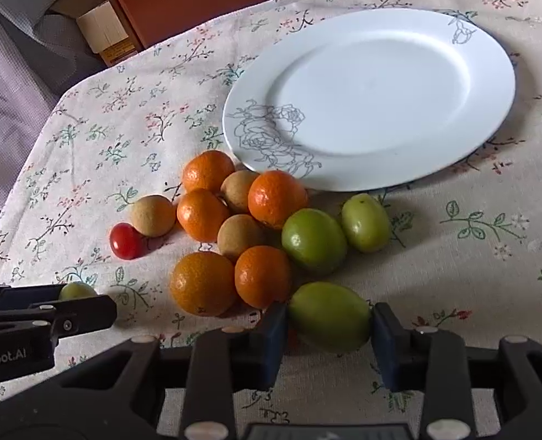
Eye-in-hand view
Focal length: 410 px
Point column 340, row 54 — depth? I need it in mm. 310 mm, roughly.
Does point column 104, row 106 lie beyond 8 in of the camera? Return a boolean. true
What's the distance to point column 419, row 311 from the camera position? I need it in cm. Approximately 17.4 cm.
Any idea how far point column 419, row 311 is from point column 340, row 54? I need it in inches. It comes to 8.8 in.
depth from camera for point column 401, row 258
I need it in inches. The camera is 7.6 in from point column 401, row 258.
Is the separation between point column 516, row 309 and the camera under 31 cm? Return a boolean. true
